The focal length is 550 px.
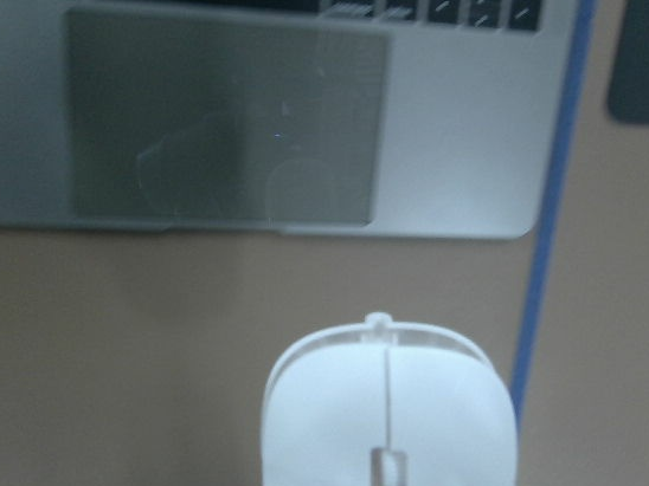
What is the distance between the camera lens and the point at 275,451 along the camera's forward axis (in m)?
0.119

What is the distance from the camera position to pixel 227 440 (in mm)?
289

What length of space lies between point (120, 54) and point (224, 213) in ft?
0.251

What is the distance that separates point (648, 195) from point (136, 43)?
25.0cm

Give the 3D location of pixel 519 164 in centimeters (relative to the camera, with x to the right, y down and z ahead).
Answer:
(9.1, -3.7, 25.6)

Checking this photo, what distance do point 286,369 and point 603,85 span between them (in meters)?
0.216

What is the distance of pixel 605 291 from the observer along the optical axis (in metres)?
0.286

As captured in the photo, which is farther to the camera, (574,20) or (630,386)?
(630,386)

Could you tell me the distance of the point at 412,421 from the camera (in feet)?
0.373

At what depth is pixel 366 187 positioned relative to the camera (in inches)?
9.91

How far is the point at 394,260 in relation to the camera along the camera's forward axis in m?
0.267

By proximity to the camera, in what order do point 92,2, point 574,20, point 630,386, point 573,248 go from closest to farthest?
point 92,2, point 574,20, point 573,248, point 630,386

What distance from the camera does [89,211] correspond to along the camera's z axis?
24.4 centimetres

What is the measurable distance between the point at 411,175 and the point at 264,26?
0.294 feet

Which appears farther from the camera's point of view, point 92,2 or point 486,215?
point 486,215

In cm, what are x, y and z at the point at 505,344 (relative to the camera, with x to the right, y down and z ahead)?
(9.5, 5.4, 28.6)

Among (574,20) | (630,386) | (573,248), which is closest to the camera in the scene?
(574,20)

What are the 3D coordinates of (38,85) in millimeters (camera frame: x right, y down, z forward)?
(-115, -63, 227)

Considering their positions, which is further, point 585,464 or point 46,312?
point 585,464

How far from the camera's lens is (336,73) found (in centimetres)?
23.5

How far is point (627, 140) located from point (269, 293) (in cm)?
18.9

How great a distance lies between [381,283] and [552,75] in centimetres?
12.3

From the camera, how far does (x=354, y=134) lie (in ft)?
0.799
